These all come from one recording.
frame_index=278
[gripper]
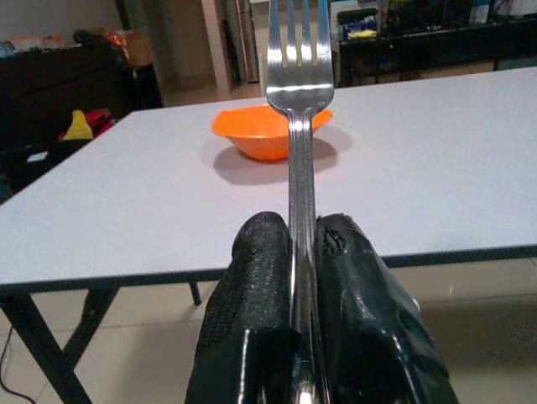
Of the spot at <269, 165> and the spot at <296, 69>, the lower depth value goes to the spot at <296, 69>.
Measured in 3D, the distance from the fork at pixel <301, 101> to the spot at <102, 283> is 256 mm.
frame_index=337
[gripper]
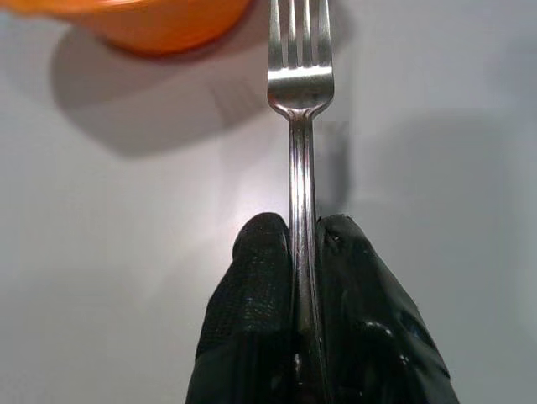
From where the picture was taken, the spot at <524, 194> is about 134 mm away.
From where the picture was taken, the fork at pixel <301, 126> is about 107 mm away.
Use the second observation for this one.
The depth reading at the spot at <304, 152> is 101 mm.
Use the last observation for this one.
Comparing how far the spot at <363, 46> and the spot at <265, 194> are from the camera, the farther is the spot at <363, 46>.
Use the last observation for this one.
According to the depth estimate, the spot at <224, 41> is 208 mm from the camera.
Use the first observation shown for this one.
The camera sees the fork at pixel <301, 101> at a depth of 123 mm.
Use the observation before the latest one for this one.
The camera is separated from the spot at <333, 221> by 87 mm.
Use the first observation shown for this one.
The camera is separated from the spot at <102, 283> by 295 mm.
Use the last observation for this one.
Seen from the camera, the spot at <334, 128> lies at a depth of 163 mm.
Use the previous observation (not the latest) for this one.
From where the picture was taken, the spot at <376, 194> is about 374 mm away.
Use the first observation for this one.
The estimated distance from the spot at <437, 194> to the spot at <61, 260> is 387 mm.
